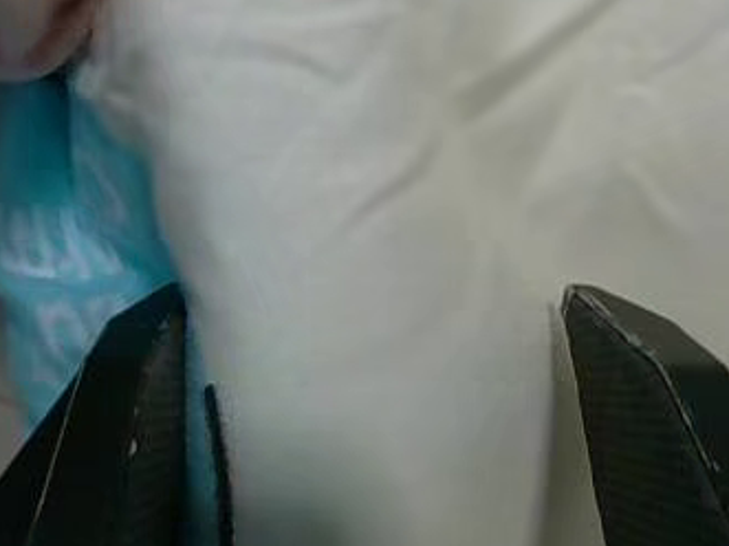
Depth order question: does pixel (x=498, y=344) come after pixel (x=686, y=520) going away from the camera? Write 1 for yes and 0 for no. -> 1
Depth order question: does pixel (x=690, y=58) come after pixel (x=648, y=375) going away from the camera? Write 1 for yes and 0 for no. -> 1
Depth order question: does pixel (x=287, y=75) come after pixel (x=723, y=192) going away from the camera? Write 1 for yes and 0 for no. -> 0
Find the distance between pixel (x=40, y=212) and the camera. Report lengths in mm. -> 109
